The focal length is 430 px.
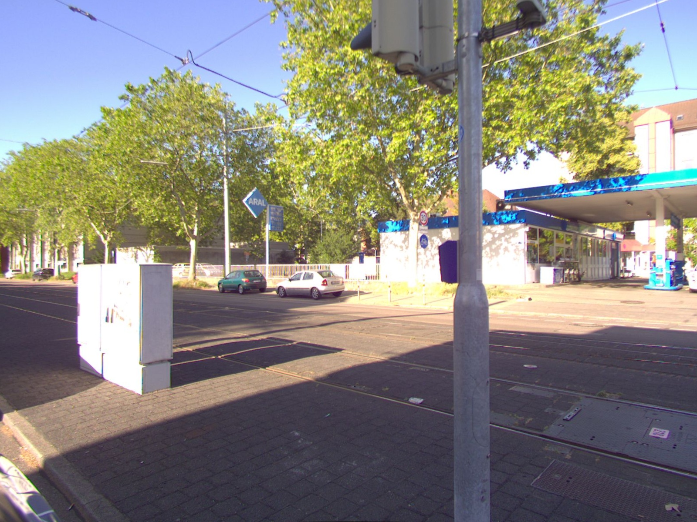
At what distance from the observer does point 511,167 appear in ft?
66.4

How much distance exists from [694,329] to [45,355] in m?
13.0

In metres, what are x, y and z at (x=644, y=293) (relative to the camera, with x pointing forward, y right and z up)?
(18.33, 12.59, -1.37)

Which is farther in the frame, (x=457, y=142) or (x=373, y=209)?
(x=373, y=209)

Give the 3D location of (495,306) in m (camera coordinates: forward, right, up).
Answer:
(16.23, 5.52, -1.66)

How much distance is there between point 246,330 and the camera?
9494 millimetres

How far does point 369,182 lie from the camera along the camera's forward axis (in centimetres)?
2475

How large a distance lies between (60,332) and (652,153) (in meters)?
58.4

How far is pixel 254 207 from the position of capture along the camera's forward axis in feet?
101

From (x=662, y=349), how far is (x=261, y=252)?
51189 millimetres

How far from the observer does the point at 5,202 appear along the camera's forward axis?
60897 millimetres

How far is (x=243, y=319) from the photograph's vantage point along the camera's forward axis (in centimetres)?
1186

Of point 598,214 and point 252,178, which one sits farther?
point 252,178

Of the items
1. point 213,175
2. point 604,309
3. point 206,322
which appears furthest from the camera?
point 213,175

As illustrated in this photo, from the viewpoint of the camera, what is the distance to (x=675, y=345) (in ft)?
23.7

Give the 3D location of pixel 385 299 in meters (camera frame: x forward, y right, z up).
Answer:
(20.01, 1.70, -1.75)

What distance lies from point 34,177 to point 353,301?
38.2m

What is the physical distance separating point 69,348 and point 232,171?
29.5m

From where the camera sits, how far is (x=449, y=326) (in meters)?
9.71

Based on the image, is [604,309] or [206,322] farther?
[604,309]

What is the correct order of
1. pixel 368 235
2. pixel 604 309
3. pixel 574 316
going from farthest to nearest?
pixel 368 235
pixel 604 309
pixel 574 316

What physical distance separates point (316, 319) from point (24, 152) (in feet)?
182

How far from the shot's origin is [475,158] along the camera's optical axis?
1.85m
